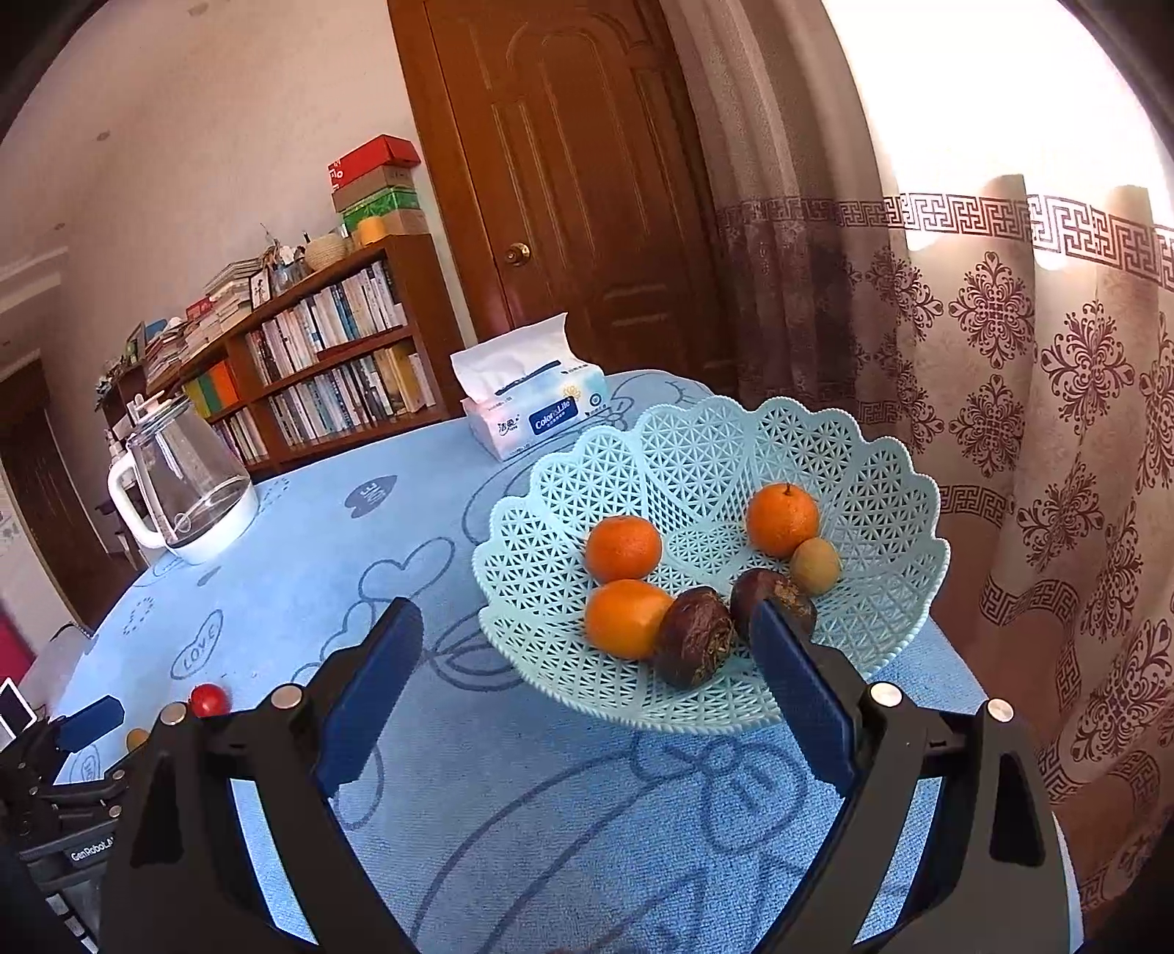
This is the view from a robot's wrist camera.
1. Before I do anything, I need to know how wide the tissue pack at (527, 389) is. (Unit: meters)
I'd say 0.131 meters.
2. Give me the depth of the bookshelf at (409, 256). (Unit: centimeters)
Roughly 109.6 centimeters.
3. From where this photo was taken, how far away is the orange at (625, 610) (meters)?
Depth: 0.184 meters.
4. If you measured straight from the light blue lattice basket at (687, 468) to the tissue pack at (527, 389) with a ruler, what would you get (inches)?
Estimated: 7.7 inches.
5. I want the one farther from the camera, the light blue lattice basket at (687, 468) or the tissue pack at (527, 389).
My answer is the tissue pack.
